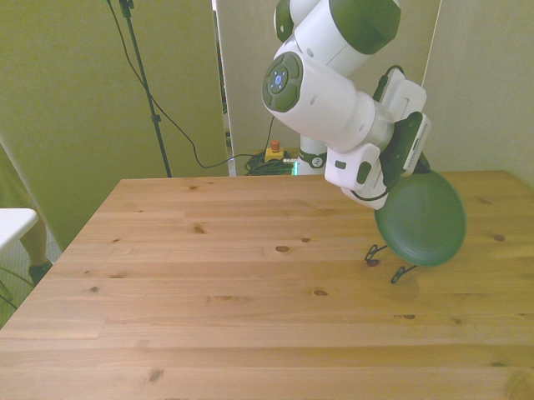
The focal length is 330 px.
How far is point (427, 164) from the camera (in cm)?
56.6
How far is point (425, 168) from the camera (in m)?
0.566
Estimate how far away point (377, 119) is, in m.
0.424
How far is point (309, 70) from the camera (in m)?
0.363
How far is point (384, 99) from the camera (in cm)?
47.6
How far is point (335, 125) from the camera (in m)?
0.396
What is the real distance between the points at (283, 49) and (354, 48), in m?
0.093
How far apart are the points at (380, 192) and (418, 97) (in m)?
0.151
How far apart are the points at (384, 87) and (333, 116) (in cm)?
13.6
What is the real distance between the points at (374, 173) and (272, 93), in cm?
20.6
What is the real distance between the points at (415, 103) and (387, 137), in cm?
10.0
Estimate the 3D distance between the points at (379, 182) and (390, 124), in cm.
9.6
